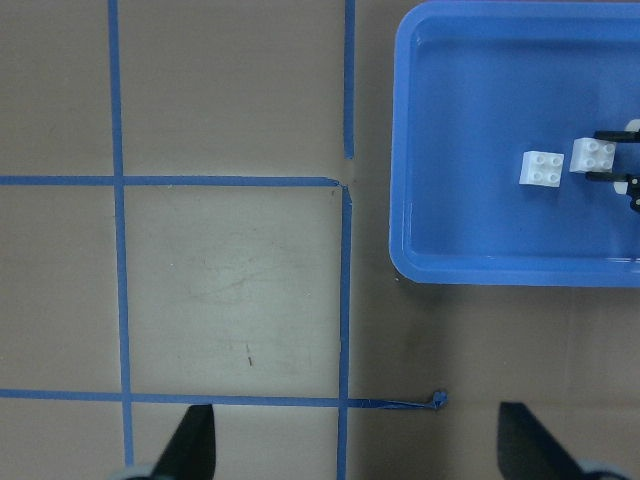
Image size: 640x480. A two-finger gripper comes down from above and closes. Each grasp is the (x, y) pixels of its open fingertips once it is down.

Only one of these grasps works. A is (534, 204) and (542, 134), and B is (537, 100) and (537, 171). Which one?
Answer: A

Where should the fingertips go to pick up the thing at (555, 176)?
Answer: [[518, 132], [555, 206]]

